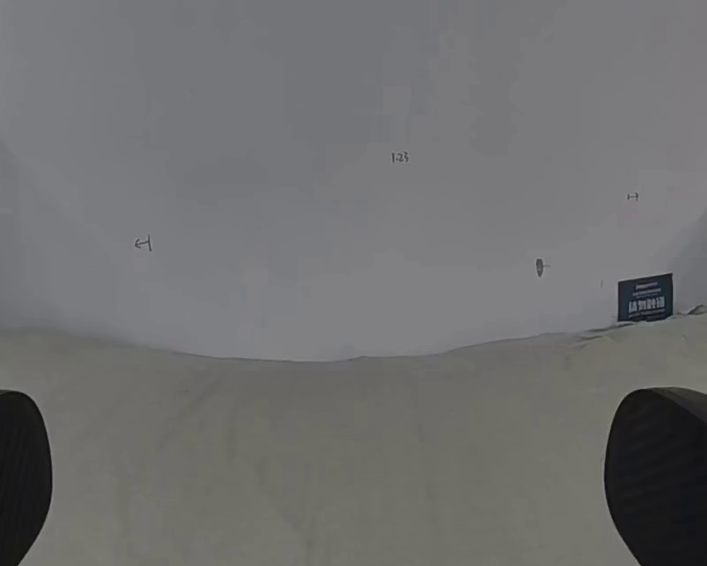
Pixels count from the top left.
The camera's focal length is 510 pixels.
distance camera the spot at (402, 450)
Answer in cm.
73.0
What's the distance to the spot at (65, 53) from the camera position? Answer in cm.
111.6
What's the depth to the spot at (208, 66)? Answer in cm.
112.3
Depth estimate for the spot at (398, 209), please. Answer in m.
1.184
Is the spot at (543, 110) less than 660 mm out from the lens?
no
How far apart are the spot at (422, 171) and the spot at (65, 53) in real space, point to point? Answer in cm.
101.1
